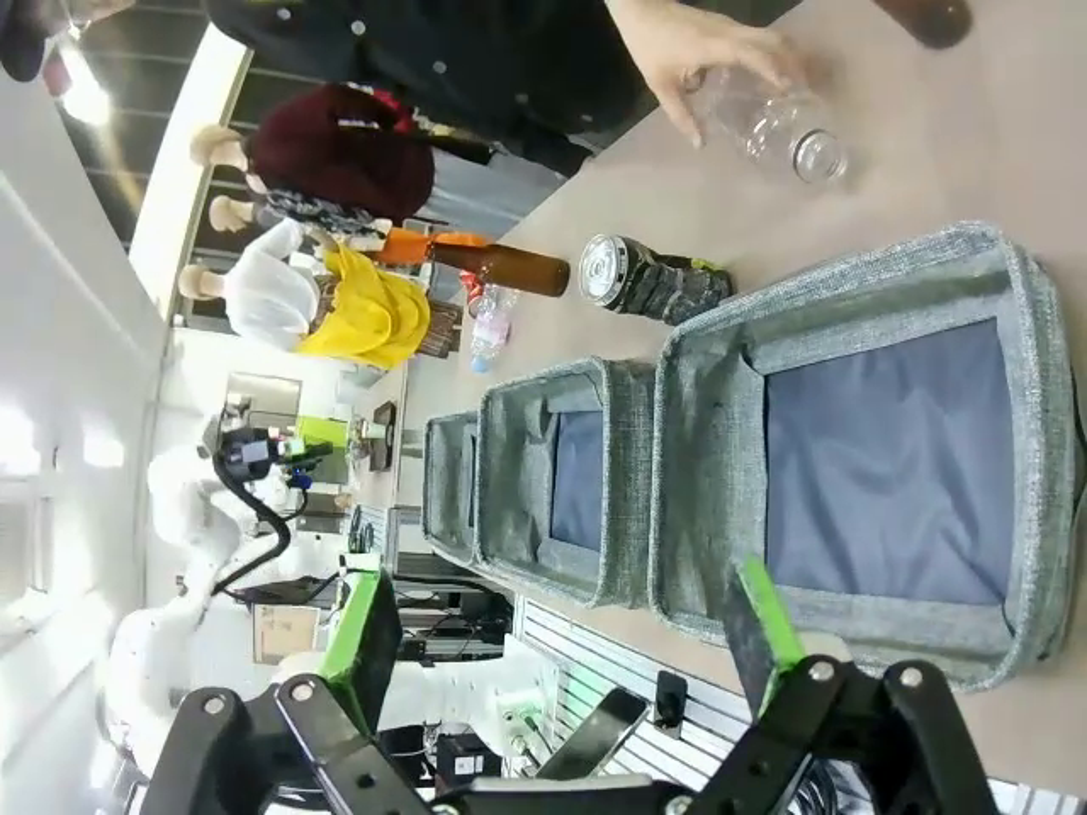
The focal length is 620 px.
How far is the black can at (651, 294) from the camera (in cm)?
49.6
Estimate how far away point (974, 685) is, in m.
0.205
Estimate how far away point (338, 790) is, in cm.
7.9
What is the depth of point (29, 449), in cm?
234.0
